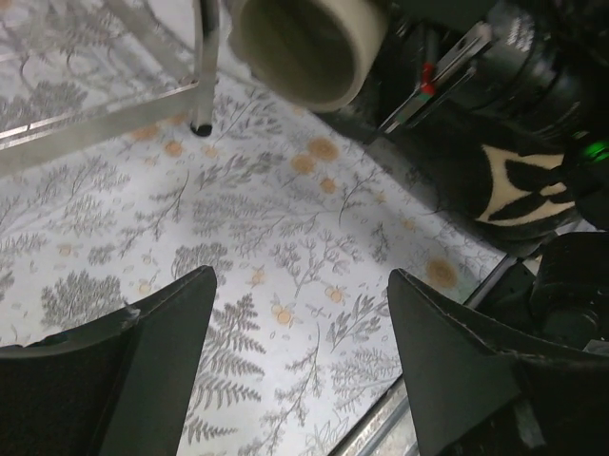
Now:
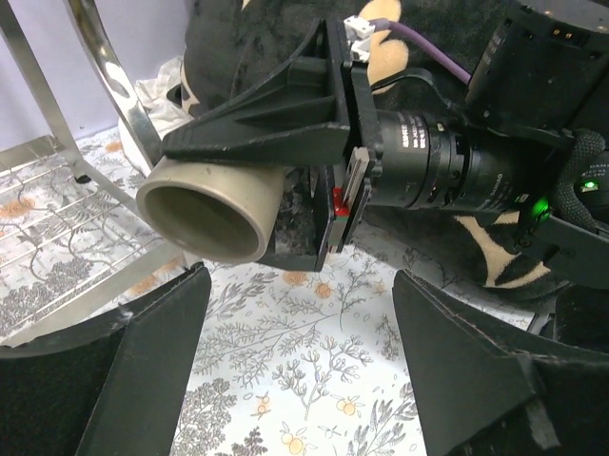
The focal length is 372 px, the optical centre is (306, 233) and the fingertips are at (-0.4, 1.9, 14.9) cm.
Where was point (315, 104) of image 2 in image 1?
out of view
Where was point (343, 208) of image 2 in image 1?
[430, 86]
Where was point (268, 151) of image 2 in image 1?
out of view
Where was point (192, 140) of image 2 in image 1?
out of view
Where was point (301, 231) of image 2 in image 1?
[366, 99]
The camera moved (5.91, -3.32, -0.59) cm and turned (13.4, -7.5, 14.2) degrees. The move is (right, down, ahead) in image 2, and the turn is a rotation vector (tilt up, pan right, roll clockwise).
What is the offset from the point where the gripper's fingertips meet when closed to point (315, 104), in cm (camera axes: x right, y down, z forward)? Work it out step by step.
Match in image 1: out of view, so can't triangulate
Estimated depth ≈ 16.5 cm
Right of the camera = (x - centre x) · depth / focal length = (315 - 306) · 16.5 / 372 = 0.4 cm
Down from the camera = (y - centre y) · depth / focal length = (104 - 233) · 16.5 / 372 = -5.7 cm
From the fingertips = (right, down, depth) - fingertips = (0.4, -5.7, 16.5) - (-0.4, 1.9, 14.9) = (0.8, -7.6, 1.6) cm
Between the fingers? no
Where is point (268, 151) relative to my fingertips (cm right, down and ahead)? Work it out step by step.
Match in image 1: out of view, so can't triangulate
Estimated depth ≈ 15.7 cm
Right of the camera = (x - centre x) · depth / focal length = (268 - 306) · 15.7 / 372 = -1.6 cm
Down from the camera = (y - centre y) · depth / focal length = (151 - 233) · 15.7 / 372 = -3.5 cm
From the fingertips = (right, down, depth) - fingertips = (-1.6, -3.5, 15.7) - (-0.4, 1.9, 14.9) = (-1.2, -5.4, 0.8) cm
Between the fingers? no
